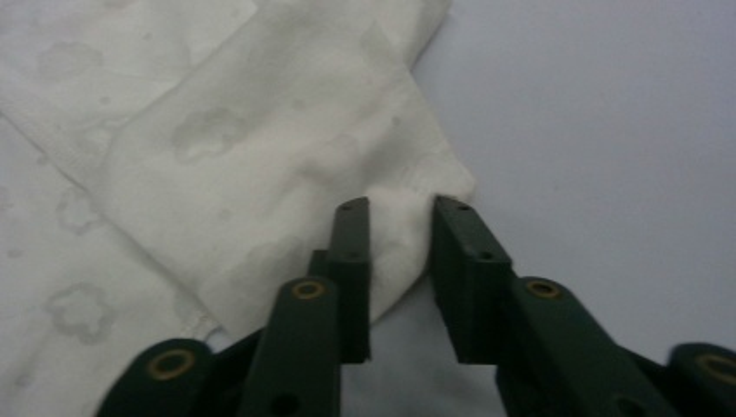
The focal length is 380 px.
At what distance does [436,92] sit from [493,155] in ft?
0.10

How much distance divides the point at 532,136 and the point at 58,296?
0.509 feet

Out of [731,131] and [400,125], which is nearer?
[400,125]

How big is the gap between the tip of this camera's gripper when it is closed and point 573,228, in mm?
54

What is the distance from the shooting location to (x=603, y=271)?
0.11m

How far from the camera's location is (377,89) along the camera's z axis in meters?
0.11

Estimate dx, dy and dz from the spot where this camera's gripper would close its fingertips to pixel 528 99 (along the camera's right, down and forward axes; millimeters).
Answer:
(48, -45, 20)

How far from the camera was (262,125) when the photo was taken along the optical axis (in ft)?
0.33

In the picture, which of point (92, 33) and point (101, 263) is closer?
point (101, 263)

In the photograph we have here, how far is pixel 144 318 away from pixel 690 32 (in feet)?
0.70

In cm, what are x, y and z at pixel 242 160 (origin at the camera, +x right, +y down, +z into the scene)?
(-3.2, -1.2, 9.6)

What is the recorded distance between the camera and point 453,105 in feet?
0.43

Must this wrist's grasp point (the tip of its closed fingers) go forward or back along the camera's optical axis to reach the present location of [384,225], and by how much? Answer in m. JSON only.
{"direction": "back", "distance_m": 0.020}

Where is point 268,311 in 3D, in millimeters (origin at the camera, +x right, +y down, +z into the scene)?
(-23, 24, 87)

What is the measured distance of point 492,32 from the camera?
0.15m

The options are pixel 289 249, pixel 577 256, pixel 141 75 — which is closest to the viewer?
pixel 289 249

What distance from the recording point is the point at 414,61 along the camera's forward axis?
13.8 centimetres

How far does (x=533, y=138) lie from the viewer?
126 millimetres

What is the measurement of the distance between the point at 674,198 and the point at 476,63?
0.08m

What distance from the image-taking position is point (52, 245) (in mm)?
115

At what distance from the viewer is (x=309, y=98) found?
10.4 cm

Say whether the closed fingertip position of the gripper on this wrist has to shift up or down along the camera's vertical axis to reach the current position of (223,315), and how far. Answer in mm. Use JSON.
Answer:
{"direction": "down", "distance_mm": 18}

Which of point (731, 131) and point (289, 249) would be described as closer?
point (289, 249)

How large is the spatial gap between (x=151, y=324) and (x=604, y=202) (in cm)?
14.0

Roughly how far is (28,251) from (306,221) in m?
0.09

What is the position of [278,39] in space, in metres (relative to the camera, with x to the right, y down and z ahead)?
(-0.024, -0.045, 0.101)

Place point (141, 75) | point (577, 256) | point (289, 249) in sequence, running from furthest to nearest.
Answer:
point (141, 75) → point (577, 256) → point (289, 249)
